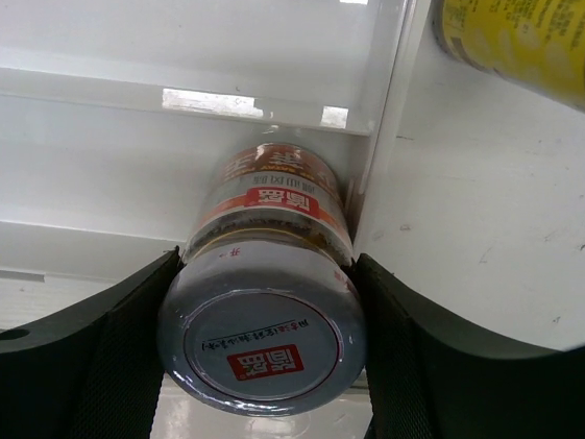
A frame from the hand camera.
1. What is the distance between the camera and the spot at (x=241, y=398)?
4.9 in.
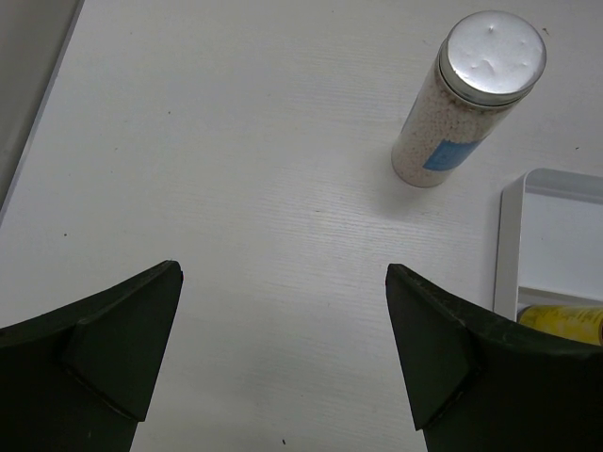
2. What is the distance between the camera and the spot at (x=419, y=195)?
13.6 in.
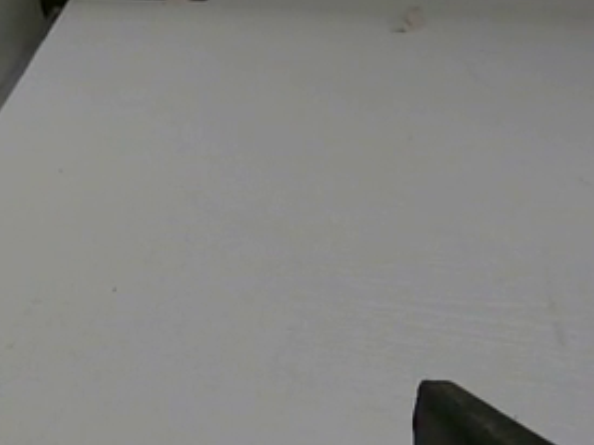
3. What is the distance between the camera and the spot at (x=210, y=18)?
25.8 in.
